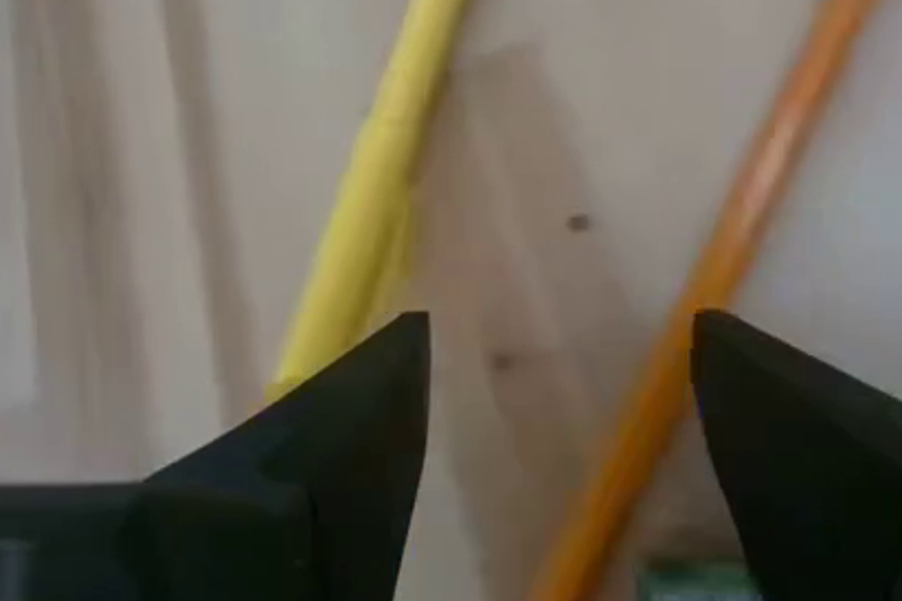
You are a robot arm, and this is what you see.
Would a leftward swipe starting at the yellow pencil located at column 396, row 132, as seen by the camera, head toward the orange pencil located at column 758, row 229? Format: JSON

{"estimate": "no"}

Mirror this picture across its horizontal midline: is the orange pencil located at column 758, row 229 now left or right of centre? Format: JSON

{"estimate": "right"}

